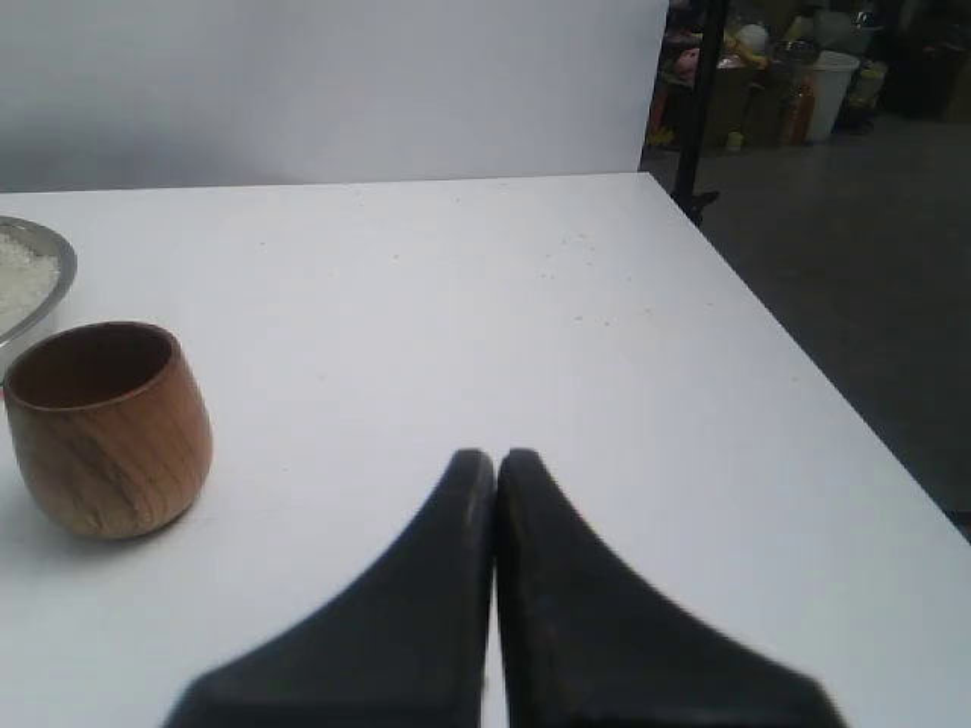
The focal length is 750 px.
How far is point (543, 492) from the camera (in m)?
0.106
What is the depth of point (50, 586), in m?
0.313
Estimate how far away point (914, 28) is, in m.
3.745
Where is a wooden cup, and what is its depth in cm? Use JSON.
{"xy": [108, 428], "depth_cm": 29.1}
